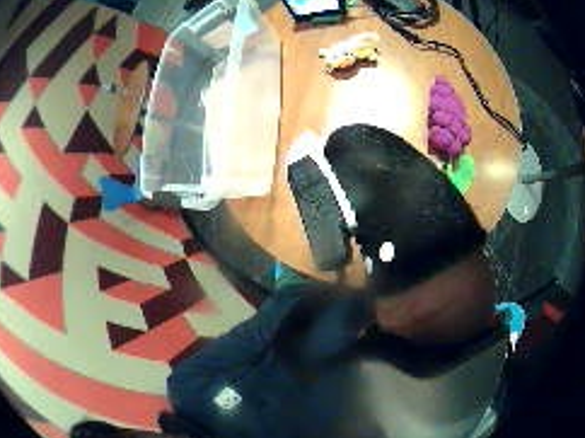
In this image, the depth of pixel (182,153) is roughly 16.7 inches.
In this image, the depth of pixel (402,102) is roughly 10.7 inches.
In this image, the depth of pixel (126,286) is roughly 39.5 inches.
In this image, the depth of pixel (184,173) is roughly 17.3 inches.
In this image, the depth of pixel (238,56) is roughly 7.9 inches.
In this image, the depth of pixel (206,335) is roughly 41.6 inches.
